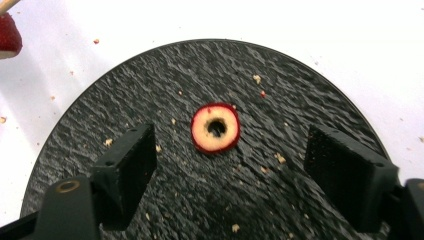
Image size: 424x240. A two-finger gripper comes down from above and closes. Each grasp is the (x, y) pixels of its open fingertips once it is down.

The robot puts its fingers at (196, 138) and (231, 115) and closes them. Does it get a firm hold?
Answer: No

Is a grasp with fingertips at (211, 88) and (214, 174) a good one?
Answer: Yes

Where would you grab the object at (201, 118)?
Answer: [[181, 155], [250, 105]]

